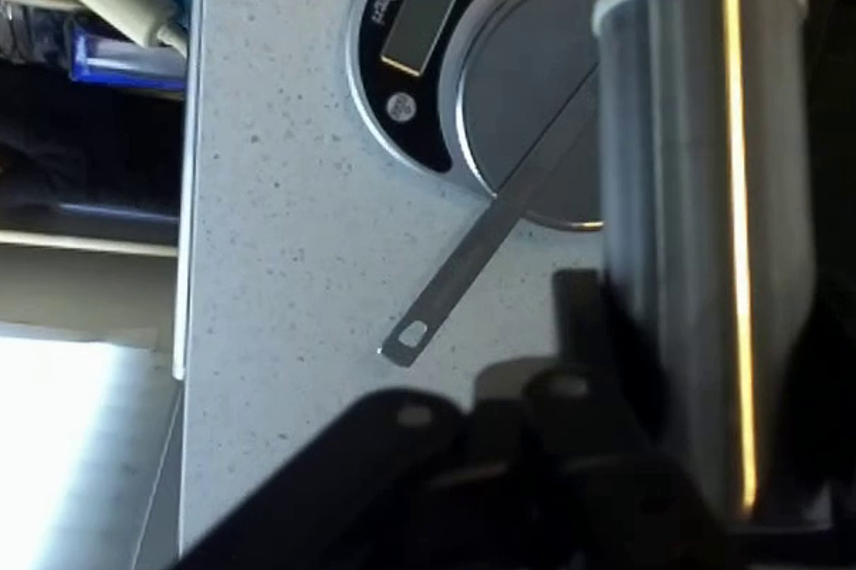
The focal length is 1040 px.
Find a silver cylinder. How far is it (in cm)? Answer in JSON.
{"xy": [704, 152], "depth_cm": 15.5}
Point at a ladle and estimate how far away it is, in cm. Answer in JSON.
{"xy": [500, 221], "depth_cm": 55.4}
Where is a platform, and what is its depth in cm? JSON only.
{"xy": [520, 64], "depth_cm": 52.4}
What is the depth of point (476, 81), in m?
0.525
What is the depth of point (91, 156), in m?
1.150
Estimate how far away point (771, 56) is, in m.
0.159
